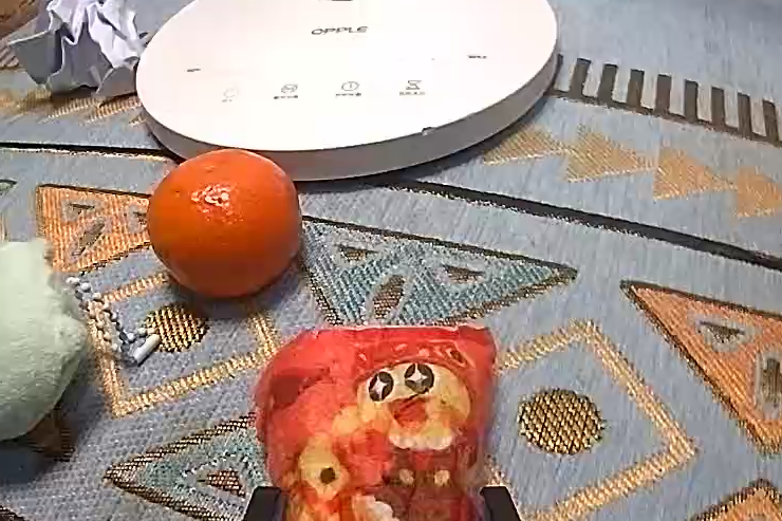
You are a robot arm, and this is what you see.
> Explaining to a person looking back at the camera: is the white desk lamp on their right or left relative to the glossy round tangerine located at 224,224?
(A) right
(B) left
(B)
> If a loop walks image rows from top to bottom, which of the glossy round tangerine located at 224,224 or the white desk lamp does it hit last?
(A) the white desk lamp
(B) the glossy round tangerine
(B)
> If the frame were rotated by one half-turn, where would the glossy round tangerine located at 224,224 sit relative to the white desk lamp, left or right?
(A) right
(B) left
(A)
